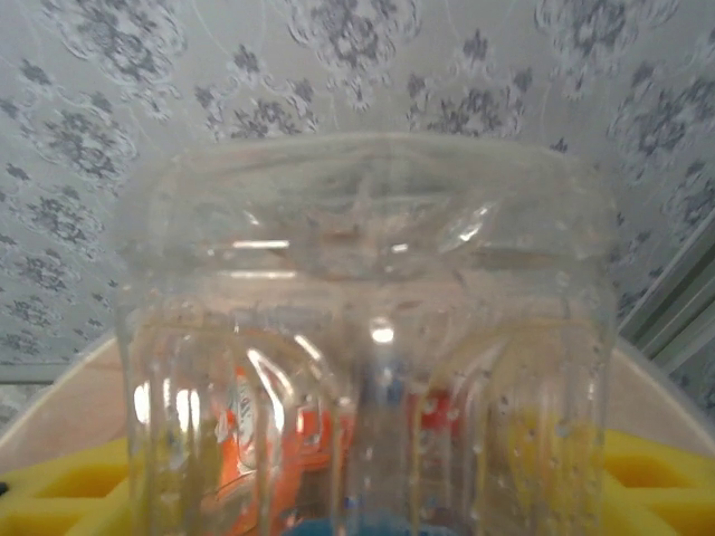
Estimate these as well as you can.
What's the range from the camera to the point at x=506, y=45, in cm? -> 21.3 cm
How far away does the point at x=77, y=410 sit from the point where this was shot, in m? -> 0.171 m
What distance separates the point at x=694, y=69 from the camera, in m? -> 0.220 m
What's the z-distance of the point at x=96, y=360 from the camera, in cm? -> 17.3 cm
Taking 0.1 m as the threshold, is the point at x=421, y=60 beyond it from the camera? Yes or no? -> yes
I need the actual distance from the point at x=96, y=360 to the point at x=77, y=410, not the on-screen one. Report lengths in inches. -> 0.8 in
